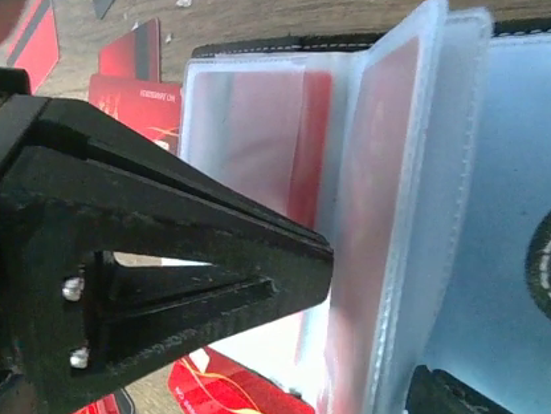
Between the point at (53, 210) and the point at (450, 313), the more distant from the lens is the point at (450, 313).
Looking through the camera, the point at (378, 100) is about 4.5 inches away.
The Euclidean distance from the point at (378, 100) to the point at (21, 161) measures 2.9 inches.
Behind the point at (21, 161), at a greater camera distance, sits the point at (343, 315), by 1.1 inches.
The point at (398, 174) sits 3.7 inches from the camera.
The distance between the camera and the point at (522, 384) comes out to 4.3 inches.
